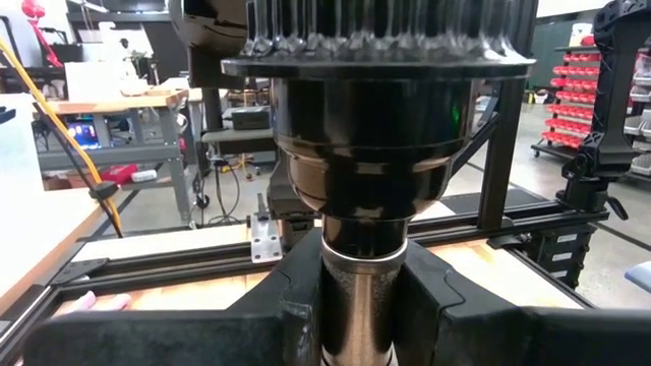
What's the depth to point (619,130)? Roughly is fine. 54 centimetres
I'm trying to tell which is farther from the camera, point (35,319) or point (427,218). point (427,218)
Say whether point (437,190) sits closer to the lens than point (20,332) does. True or false? true
From this vantage point, how far off is point (446,297)? Roughly is fine. 6 centimetres
